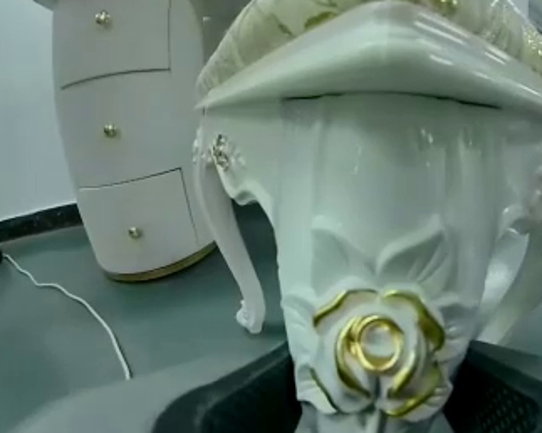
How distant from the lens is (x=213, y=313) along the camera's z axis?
56.9 cm

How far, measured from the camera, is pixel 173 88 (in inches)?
22.63

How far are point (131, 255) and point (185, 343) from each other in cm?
26.9

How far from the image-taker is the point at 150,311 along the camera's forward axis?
0.607 meters

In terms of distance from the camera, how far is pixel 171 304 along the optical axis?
61.4 centimetres

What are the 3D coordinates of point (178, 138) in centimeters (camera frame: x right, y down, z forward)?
(-22.6, -18.3, 62.5)

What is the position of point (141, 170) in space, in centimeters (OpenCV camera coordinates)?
(-29.6, -10.2, 59.0)

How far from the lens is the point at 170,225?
26.18 inches

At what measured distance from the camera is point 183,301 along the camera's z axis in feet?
2.028

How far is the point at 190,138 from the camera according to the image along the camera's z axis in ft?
2.129

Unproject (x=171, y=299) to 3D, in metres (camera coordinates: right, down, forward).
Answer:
(-0.247, 0.196, 0.628)

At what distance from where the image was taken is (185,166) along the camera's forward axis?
26.02 inches

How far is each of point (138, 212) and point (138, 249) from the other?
0.095 meters

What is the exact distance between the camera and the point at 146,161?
589 mm
